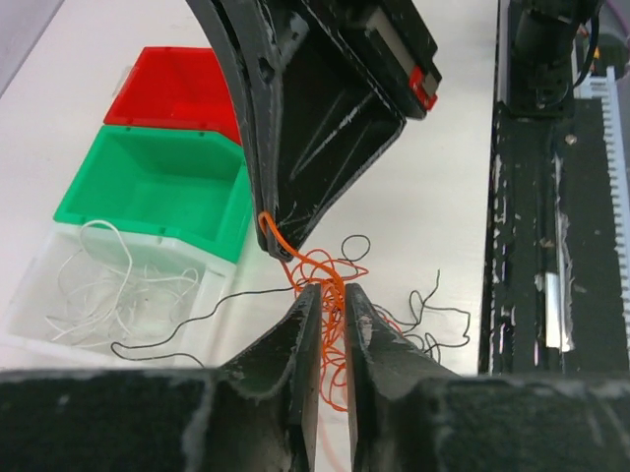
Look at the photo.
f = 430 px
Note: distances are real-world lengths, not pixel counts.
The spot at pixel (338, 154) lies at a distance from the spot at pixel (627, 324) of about 33.7 cm.
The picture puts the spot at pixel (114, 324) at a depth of 45.2 cm.
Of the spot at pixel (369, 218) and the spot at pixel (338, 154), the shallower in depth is the spot at pixel (338, 154).
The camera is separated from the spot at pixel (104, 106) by 60.6 cm.
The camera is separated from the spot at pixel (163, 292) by 45.6 cm.
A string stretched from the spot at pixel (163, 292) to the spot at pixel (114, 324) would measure 6.0 cm.
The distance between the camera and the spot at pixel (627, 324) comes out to 35.7 cm.
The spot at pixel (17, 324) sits 39.3 cm from the camera.
